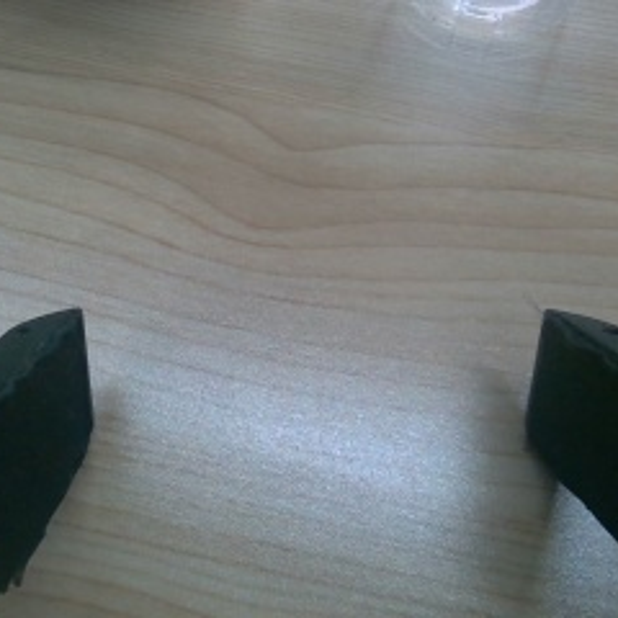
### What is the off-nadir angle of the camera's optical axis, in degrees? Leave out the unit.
29

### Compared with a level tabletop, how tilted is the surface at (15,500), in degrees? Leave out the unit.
86

